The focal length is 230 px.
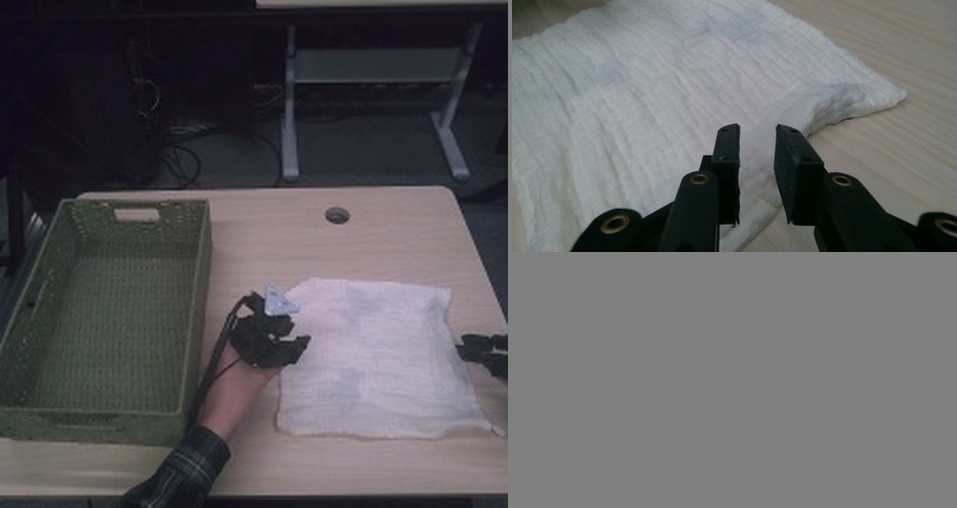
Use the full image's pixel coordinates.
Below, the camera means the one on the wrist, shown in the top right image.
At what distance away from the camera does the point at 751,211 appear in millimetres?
137

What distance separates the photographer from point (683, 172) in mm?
152

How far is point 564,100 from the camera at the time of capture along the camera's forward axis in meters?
0.193

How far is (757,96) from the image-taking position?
18.7cm

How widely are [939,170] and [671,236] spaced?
17.8 centimetres

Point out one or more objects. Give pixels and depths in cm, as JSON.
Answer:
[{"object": "cloth", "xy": [642, 85], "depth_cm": 19.8}]

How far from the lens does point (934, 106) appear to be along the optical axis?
0.580 feet

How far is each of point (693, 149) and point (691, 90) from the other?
5.6 cm

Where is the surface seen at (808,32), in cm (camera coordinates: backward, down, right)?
(-23.3, -9.6, 7.6)

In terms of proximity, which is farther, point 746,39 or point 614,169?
point 746,39

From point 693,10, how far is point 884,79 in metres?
0.209

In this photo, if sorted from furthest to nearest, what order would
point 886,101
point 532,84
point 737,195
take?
point 532,84 > point 886,101 > point 737,195

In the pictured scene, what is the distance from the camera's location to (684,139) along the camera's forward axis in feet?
0.547

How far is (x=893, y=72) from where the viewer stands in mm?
198

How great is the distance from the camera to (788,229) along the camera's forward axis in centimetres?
13.1

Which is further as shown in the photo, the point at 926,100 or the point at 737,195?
the point at 926,100

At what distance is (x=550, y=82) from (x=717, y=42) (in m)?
0.158

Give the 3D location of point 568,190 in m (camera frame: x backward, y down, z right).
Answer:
(-0.149, 0.043, -0.108)
